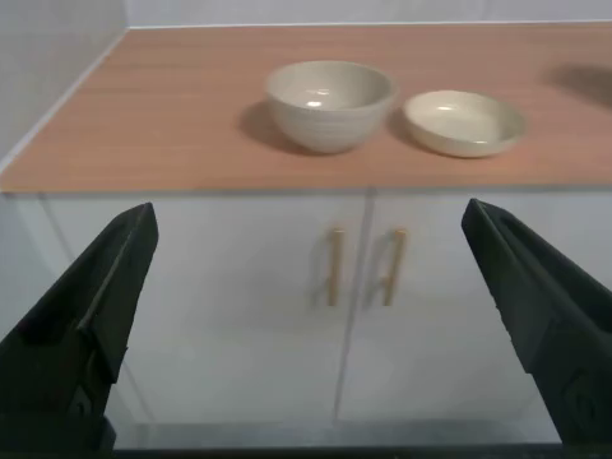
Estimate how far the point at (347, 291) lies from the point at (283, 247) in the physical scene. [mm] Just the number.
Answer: 115
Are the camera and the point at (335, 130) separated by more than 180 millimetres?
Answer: Yes
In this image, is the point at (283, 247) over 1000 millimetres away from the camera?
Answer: No
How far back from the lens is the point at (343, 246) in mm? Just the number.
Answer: 485
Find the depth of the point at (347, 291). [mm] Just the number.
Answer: 539
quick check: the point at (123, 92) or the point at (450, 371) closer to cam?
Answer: point at (123, 92)
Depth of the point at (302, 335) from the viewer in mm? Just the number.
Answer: 603
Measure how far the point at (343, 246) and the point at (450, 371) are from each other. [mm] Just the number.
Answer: 366
